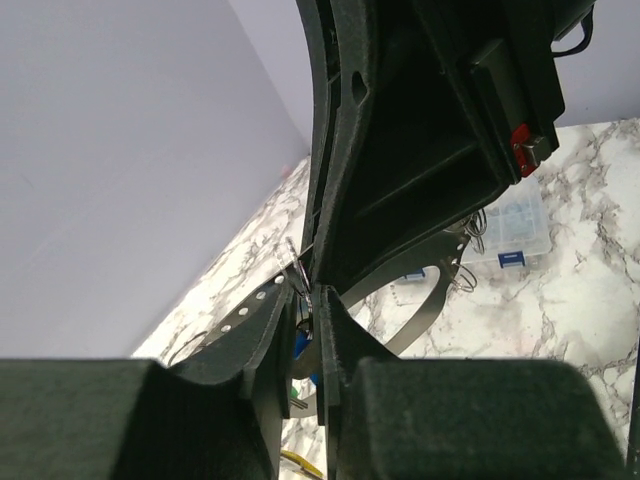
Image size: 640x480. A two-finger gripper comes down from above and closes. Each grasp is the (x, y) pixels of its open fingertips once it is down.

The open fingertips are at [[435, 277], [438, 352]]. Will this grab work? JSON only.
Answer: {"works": true}

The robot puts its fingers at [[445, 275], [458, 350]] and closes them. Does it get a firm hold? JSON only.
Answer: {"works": true}

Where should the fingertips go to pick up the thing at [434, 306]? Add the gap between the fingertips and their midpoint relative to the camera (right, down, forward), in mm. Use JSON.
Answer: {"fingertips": [[423, 283], [435, 350]], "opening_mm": 48, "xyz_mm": [59, 39, 218]}

